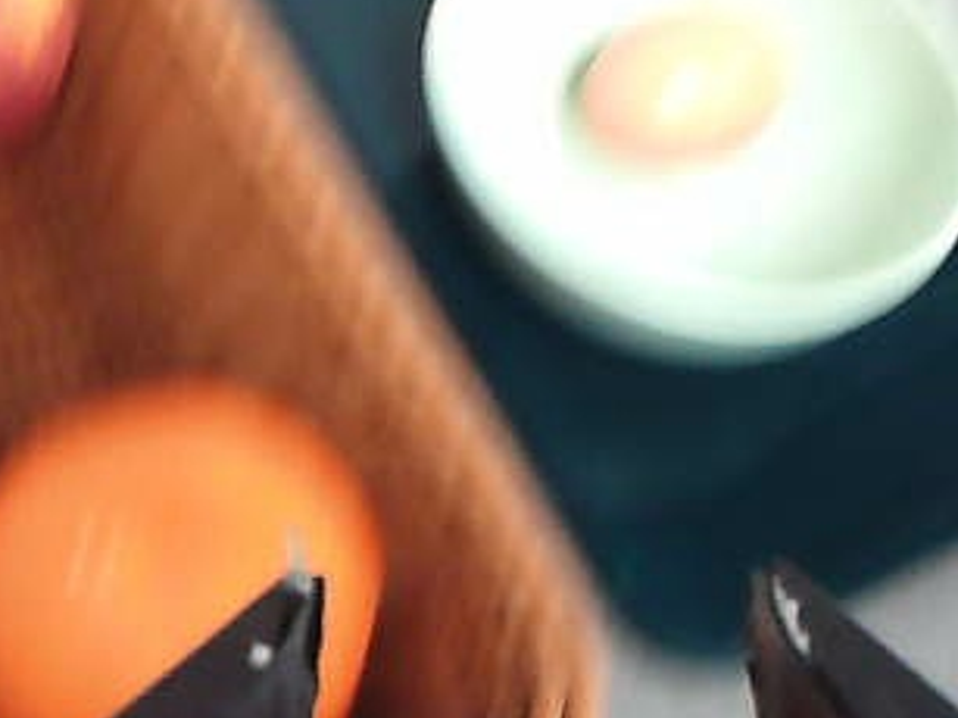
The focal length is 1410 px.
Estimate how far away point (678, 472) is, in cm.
35.1
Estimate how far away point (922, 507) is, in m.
0.361
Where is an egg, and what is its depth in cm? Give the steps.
Position in the image: (681, 85)
Opposite edges: (580, 113), (780, 63)
Apparent span = sqrt((780 - 580)^2 + (113 - 63)^2) = 206 px
True span: about 5.7 cm
Distance from the camera = focal length * true span / apparent span = 1410 * 5.7 / 206 = 39.0 cm
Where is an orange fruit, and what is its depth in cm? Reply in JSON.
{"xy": [154, 507], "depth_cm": 24.9}
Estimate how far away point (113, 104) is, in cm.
33.7
